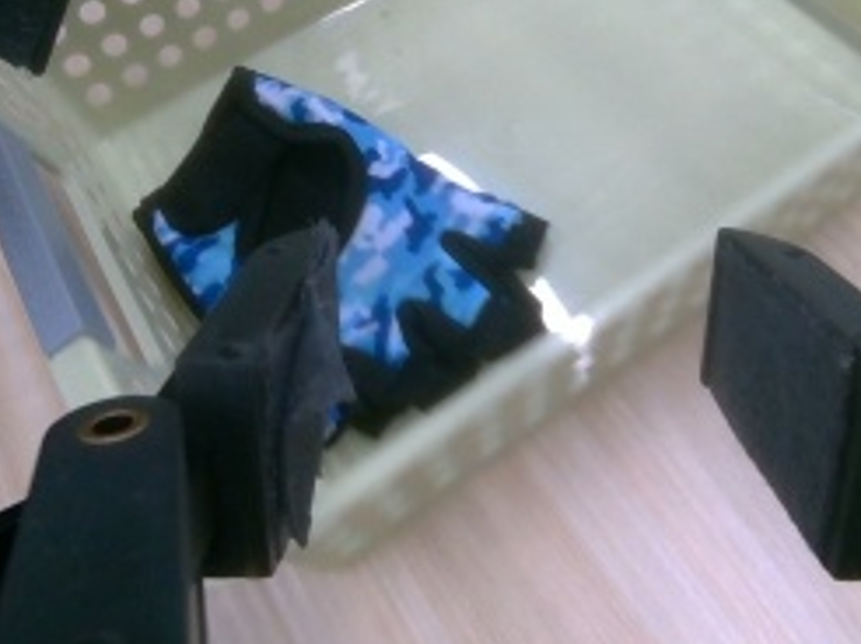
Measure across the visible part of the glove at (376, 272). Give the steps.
Actual span ≈ 12.2 cm
Edges: (196, 144), (492, 355)
Apparent span = √((492 − 196)² + (355 − 144)²) = 364 px
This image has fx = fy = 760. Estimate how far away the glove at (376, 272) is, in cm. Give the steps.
Distance = focal length × actual span / apparent span = 760 × 12.2 / 364 = 25.5 cm
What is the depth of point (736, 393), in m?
0.094
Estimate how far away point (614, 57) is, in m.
0.294
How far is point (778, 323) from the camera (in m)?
0.084
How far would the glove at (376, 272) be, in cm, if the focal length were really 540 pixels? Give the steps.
Distance = focal length × actual span / apparent span = 540 × 12.2 / 364 = 18.1 cm
